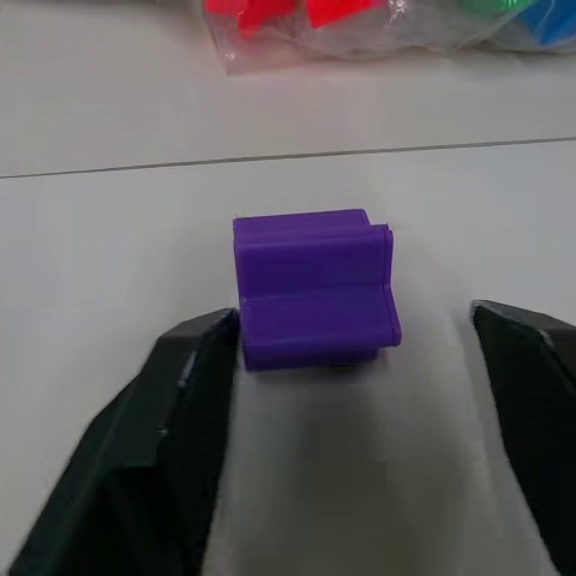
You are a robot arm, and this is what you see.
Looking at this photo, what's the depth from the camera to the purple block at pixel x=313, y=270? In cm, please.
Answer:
9.5 cm
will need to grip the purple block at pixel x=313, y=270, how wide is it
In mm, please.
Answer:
31 mm
